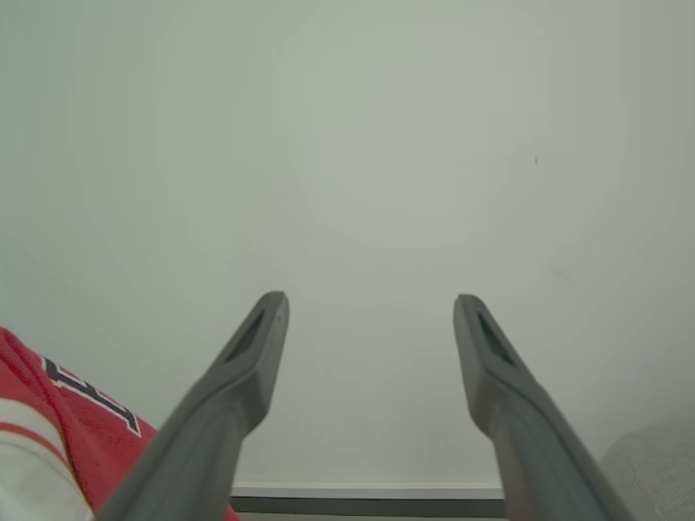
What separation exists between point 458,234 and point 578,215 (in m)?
0.165

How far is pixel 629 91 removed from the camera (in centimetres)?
51.5

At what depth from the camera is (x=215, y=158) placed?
67.5 centimetres

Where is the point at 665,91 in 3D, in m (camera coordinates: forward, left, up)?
(0.504, -0.398, 0.215)

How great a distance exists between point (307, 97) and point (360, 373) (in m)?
0.441

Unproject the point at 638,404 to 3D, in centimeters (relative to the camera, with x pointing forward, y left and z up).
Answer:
(60.2, -44.5, -22.1)

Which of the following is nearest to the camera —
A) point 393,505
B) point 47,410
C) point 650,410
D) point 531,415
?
point 531,415

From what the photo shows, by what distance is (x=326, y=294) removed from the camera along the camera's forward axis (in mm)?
684

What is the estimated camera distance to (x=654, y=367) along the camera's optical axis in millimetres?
584

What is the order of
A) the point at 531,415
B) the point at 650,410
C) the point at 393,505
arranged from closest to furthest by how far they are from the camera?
the point at 531,415, the point at 650,410, the point at 393,505

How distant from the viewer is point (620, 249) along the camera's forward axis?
560 mm

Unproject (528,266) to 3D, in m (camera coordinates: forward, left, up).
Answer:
(0.596, -0.260, -0.008)

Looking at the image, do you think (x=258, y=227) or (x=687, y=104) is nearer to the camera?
(x=687, y=104)

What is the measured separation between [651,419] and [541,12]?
1.991ft

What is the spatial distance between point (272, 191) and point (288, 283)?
149 millimetres

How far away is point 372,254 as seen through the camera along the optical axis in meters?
0.650

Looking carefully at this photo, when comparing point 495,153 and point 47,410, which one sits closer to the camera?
point 47,410

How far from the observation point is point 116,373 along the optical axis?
2.708ft

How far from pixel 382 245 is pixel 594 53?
376 millimetres

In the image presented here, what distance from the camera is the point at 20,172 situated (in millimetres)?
767

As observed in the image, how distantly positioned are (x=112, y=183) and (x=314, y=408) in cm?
51.6

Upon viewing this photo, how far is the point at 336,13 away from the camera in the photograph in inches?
22.88

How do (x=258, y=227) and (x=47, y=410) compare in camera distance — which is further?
(x=258, y=227)
